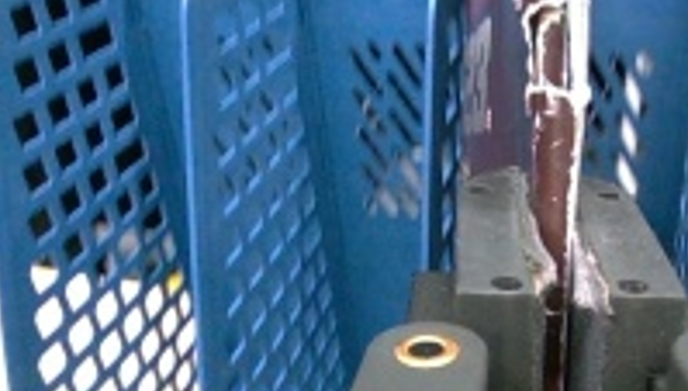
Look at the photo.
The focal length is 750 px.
From the viewpoint of this photo, the spot at (209, 223) is two hundred seventy-seven millimetres away.
The distance from the camera to the spot at (375, 140) comes out to three hundred fifty-two millimetres.
The distance from the camera to the spot at (630, 50) comes out to two hundred eighty-six millimetres.
From where the picture was taken, the spot at (77, 264) is about three hundred forty-one millimetres away.
